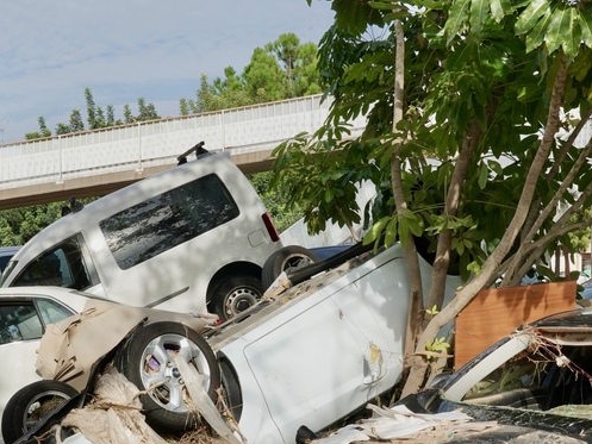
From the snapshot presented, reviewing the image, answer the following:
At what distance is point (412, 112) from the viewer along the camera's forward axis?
7.05 meters

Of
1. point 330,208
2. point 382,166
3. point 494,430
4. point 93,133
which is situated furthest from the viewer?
point 93,133

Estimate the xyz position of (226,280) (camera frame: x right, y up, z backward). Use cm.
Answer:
(-63, -53, -917)

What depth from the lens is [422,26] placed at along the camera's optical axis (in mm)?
6820

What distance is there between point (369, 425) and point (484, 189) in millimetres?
3075

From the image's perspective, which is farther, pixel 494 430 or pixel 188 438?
pixel 188 438

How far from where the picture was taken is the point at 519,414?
487cm

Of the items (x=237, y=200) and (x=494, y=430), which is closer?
(x=494, y=430)

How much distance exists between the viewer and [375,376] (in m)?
6.76

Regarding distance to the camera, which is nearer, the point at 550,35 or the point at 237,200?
the point at 550,35

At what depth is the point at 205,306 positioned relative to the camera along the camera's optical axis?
29.7 feet

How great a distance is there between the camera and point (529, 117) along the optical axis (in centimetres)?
716

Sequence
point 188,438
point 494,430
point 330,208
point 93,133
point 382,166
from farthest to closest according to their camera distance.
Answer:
point 93,133, point 330,208, point 382,166, point 188,438, point 494,430

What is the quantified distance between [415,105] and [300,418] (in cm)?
274

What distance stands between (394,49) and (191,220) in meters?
2.55

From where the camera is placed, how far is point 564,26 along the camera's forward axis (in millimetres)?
5194

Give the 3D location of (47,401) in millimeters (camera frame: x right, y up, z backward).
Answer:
(-1646, -1187, -6588)

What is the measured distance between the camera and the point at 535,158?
268 inches

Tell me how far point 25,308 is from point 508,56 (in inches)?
145

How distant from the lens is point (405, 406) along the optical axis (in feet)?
17.2

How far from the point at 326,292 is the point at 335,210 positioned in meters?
2.01

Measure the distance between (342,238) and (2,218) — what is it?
94.1 ft

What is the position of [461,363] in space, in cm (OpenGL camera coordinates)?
(111, -95, -680)
